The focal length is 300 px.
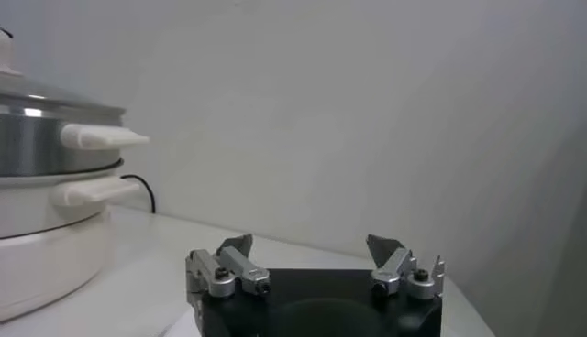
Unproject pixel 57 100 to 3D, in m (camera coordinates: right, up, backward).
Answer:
(-0.217, 0.063, -0.270)

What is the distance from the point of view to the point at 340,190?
58.8 cm

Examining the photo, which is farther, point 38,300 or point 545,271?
point 545,271

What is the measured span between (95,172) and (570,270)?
29.36 inches

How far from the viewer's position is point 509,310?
55.1 centimetres

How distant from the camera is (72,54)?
68.0cm

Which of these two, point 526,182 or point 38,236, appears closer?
point 38,236

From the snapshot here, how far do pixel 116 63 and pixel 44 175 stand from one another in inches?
19.44

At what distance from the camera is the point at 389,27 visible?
1.796 ft

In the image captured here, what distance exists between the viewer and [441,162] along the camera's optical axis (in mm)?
549

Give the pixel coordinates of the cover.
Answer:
(41, 92)

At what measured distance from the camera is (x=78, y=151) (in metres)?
0.294

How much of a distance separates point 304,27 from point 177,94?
0.299m

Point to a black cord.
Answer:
(153, 200)

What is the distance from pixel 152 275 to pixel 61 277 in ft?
0.381

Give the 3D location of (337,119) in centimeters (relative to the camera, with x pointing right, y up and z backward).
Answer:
(7.7, 9.7, -57.8)

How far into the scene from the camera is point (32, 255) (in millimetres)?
270

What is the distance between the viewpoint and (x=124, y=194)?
0.333 m

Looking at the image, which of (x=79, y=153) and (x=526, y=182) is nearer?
(x=79, y=153)
